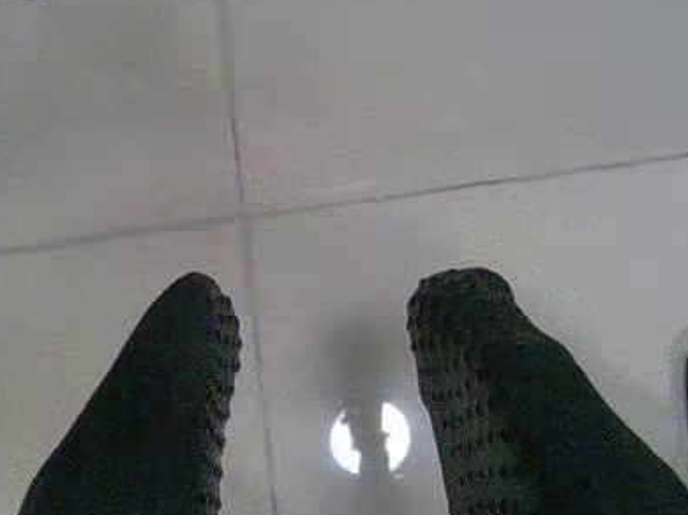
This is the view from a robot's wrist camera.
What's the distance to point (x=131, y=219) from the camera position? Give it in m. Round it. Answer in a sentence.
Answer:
Point (x=131, y=219) appears at a camera distance of 0.61 m.
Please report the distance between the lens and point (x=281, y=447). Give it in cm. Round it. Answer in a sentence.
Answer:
The camera is separated from point (x=281, y=447) by 57 cm.
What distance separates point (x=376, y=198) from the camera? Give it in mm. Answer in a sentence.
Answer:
Point (x=376, y=198) sits 603 mm from the camera.
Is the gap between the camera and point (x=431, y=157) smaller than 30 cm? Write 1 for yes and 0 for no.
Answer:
0
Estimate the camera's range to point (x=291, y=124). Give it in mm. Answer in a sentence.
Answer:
Relative to the camera, point (x=291, y=124) sits at a depth of 617 mm.
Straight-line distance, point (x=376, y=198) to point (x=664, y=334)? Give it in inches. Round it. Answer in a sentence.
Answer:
The straight-line distance between point (x=376, y=198) and point (x=664, y=334) is 10 in.
